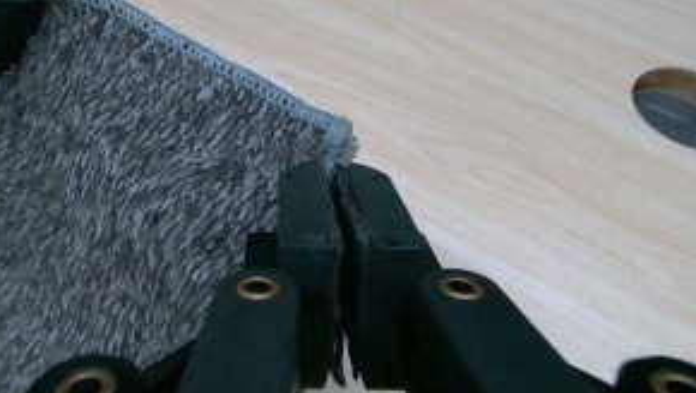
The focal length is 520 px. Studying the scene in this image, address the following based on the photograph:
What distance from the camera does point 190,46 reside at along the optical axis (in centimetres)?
11.5

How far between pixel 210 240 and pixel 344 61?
0.587 ft

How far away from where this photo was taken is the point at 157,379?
6.2cm

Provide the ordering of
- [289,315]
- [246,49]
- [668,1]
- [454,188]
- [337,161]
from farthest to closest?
[668,1]
[246,49]
[454,188]
[337,161]
[289,315]

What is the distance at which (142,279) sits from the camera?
0.104 m

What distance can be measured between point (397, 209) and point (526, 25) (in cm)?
22.9

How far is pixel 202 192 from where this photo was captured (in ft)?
0.336

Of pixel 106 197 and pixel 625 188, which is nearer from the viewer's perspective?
pixel 106 197

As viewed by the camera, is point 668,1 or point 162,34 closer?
point 162,34

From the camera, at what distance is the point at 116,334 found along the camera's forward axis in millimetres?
107

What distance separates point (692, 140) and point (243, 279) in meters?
0.248

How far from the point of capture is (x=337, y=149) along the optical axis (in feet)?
0.326

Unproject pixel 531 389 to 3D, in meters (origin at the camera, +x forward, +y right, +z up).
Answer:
(0.056, 0.018, -0.020)

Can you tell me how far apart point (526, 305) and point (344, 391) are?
0.074 metres

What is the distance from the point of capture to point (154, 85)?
11.3 cm

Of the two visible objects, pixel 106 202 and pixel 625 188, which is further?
pixel 625 188

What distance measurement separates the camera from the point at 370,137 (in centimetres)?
23.5

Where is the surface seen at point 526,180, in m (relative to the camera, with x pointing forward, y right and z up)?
(0.229, 0.074, 0.007)

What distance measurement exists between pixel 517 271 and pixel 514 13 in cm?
15.0

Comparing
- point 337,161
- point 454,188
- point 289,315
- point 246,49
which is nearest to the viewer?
point 289,315

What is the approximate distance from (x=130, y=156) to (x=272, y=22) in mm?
178

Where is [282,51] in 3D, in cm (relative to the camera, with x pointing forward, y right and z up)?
(25.9, -3.4, 7.4)

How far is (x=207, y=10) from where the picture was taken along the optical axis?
0.272 metres
